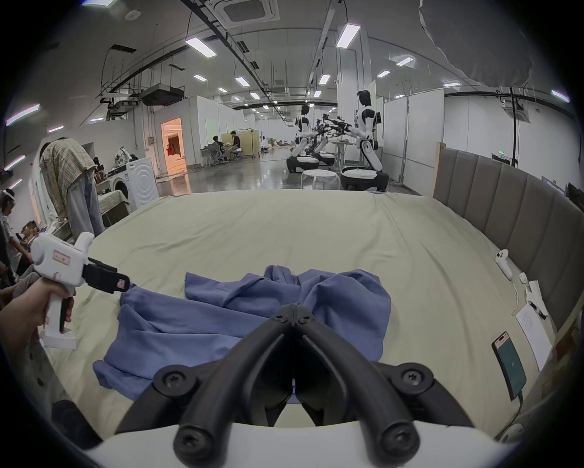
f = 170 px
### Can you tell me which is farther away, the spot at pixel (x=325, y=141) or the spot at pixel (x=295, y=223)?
Between the spot at pixel (x=325, y=141) and the spot at pixel (x=295, y=223), the greater distance from the camera belongs to the spot at pixel (x=325, y=141).

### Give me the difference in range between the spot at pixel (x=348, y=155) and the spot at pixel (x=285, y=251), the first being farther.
The depth gap between the spot at pixel (x=285, y=251) and the farther spot at pixel (x=348, y=155) is 4498 millimeters.

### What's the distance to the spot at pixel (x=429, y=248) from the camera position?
Looking through the camera, the spot at pixel (x=429, y=248) is about 423 millimeters away.

